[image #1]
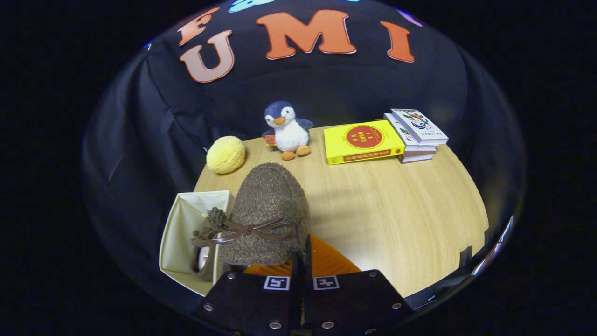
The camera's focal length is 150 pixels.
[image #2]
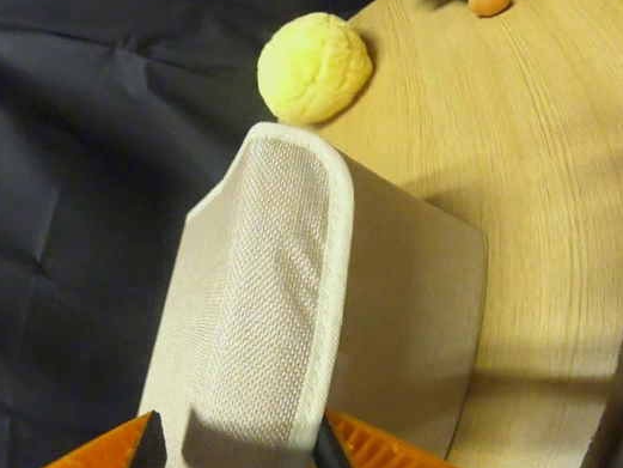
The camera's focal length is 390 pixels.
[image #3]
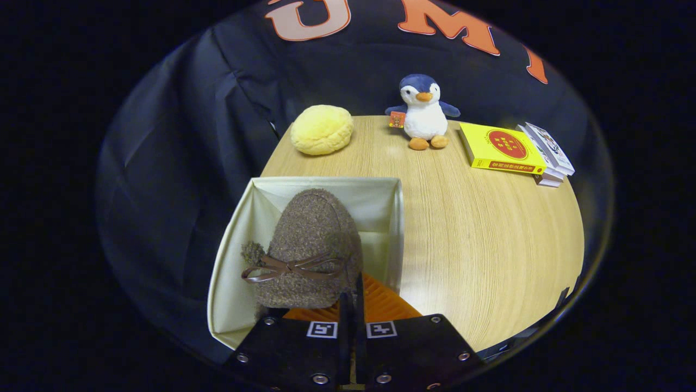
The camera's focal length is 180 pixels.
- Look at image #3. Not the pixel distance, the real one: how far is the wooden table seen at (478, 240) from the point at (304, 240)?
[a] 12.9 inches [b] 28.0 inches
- a
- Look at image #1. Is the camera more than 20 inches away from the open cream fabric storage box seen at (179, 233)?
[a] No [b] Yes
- a
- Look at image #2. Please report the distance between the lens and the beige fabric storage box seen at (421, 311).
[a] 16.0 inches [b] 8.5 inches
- b
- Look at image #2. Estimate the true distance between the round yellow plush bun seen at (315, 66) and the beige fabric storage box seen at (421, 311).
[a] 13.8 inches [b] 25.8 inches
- a
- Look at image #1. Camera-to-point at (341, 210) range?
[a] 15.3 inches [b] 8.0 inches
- a
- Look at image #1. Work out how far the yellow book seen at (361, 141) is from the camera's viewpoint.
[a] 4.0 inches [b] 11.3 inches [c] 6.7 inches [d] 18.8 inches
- d
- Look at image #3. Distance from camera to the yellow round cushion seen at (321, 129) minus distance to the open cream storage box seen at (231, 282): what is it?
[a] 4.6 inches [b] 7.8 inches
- b
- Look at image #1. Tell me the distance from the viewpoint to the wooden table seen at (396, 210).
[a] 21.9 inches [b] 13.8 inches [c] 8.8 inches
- b
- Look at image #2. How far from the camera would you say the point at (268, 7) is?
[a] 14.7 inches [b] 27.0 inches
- b
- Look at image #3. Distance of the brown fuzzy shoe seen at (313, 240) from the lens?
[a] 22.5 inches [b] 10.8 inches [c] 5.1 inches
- c
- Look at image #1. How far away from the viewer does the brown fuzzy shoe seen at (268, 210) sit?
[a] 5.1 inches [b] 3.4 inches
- a
